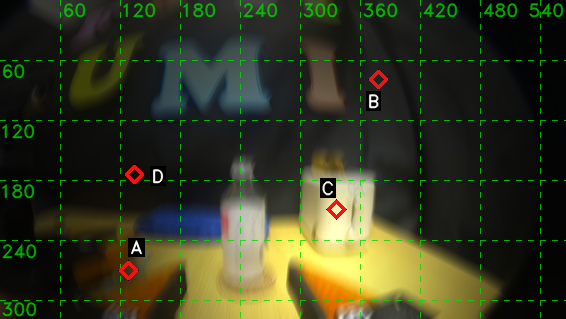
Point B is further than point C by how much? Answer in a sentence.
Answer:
Compared with point C, point B is farther from the lens by 34.7 cm.
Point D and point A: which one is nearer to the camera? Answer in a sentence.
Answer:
Between point D and point A, the lens is nearest to point A.
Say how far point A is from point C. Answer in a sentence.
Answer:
A straight line from point A to point C would be 36.5 cm long.
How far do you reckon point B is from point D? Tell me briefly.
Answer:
Straight-line distance, point B to point D: 100.1 cm.
